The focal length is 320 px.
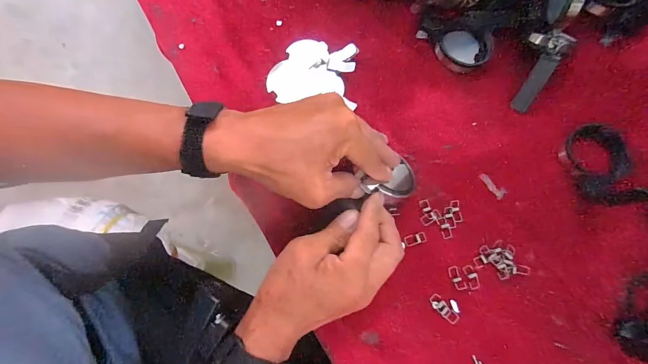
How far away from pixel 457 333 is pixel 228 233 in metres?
0.823

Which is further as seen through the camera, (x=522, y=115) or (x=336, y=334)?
(x=522, y=115)

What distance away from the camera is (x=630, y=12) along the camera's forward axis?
16.35 inches

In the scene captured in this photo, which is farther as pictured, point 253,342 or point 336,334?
point 336,334

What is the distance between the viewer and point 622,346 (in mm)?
310

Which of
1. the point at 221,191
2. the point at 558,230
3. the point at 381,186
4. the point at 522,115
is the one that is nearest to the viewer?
the point at 381,186

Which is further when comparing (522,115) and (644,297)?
(522,115)

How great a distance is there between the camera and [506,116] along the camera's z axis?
39.2 cm

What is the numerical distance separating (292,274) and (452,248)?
0.184m

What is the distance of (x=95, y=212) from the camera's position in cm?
57.6

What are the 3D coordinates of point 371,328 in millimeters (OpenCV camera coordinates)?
(48, 148, 320)

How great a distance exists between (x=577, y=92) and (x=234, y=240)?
0.907 meters

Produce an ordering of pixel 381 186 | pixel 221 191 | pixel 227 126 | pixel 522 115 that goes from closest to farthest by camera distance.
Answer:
pixel 227 126 → pixel 381 186 → pixel 522 115 → pixel 221 191

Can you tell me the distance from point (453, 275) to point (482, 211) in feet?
0.260

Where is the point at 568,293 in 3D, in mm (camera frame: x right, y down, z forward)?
(255, 116, 331)

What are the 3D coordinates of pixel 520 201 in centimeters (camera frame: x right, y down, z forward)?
(22.4, 2.3, 36.2)

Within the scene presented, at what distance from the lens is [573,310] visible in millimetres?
326

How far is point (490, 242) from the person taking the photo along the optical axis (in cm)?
34.4

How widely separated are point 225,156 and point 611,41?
52.3 cm

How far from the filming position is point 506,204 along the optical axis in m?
0.360

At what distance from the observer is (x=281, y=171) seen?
244 millimetres

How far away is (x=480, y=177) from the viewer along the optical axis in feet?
1.207

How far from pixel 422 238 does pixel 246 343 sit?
20.2cm
